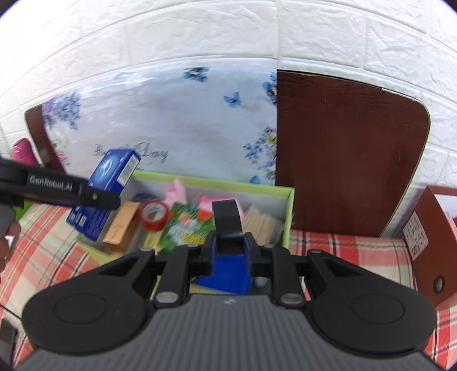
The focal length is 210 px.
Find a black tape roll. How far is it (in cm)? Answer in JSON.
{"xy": [227, 220], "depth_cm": 13.6}
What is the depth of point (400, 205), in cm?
27.3
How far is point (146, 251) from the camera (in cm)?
8.7
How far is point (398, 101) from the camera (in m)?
0.174
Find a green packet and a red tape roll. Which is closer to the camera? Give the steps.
Green packet: at (183, 228), depth ≈ 24.3 cm
Red tape roll: at (155, 218), depth ≈ 29.6 cm
Depths: 24.3 < 29.6
Closer: green packet
